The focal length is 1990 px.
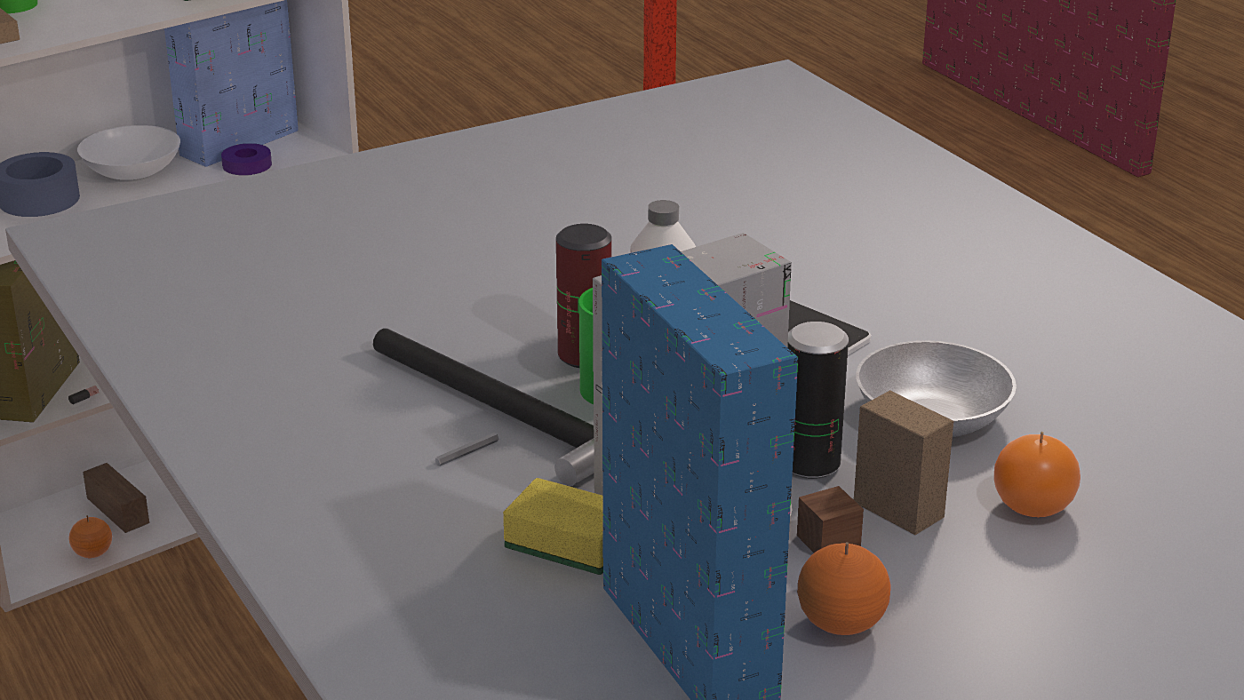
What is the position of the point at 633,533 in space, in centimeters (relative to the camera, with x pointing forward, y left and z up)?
(152.6, -0.9, -14.1)

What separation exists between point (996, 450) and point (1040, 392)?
0.391 ft

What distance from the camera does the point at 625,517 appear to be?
1.54 m

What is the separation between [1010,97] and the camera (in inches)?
172.68

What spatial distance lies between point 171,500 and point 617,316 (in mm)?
1736

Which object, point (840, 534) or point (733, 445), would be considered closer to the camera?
point (733, 445)

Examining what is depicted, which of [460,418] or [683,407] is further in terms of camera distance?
[460,418]

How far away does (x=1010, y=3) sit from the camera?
430.7 centimetres

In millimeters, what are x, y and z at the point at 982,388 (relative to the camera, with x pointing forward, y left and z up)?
(1859, -337, -36)

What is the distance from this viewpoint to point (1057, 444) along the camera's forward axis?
5.528ft

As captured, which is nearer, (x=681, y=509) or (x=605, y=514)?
(x=681, y=509)

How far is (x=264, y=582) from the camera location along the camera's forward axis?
5.325 feet

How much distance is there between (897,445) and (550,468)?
31.5 centimetres

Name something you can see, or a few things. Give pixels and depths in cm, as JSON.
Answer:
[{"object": "box", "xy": [696, 473], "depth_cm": 139.2}, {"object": "bowl", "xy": [941, 380], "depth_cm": 188.1}]

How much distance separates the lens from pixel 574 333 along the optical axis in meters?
1.91

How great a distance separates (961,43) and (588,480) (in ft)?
9.72

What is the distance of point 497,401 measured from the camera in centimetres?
184.2

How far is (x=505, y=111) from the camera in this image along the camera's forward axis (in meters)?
4.40
